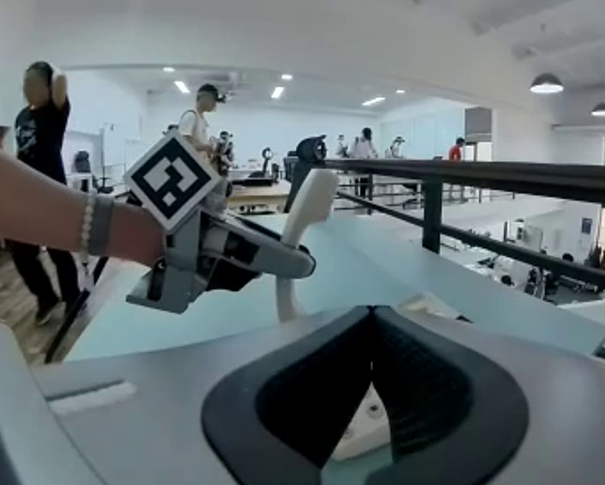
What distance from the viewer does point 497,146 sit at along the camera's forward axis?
458.2 cm

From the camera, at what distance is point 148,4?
2635 mm

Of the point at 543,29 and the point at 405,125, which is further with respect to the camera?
the point at 405,125

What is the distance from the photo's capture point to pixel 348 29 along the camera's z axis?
3203 millimetres

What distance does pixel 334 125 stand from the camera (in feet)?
17.474

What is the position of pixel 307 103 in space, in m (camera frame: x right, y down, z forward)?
(0.009, -2.844, 5.119)

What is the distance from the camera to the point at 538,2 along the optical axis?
6.557 ft

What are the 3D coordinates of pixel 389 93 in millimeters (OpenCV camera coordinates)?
(1779, -3188, 4920)

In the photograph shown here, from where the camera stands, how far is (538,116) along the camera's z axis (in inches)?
173.46

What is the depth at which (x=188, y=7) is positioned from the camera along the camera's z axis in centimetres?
275.9

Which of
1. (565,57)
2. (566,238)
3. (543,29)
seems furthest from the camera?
(566,238)

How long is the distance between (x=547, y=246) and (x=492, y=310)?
895.8cm

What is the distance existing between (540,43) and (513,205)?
3.754 meters

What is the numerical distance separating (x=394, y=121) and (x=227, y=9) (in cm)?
391.3

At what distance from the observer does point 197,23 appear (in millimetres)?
2877

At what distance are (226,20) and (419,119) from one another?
4.244 metres

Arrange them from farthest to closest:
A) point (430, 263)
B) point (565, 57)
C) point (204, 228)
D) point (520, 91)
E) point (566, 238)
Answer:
1. point (566, 238)
2. point (520, 91)
3. point (565, 57)
4. point (430, 263)
5. point (204, 228)

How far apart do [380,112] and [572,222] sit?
656.8cm

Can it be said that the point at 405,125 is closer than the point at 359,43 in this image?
No

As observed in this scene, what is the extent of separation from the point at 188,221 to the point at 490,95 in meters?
6.194

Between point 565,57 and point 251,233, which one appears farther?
point 565,57

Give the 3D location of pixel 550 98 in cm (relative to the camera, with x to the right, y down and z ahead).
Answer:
(632.2, -347.1, 427.1)

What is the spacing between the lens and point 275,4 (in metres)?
2.914
